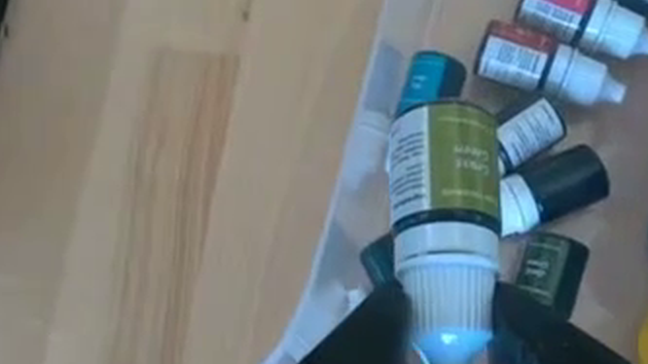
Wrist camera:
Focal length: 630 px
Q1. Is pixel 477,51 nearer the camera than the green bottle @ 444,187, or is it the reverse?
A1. green bottle @ 444,187

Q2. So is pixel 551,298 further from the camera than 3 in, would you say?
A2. Yes.

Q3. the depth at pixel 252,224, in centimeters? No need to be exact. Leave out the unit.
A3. 22

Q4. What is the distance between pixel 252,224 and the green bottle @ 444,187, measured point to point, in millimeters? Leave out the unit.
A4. 122

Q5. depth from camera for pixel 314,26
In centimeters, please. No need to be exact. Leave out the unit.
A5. 23

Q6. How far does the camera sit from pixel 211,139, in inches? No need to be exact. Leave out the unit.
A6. 9

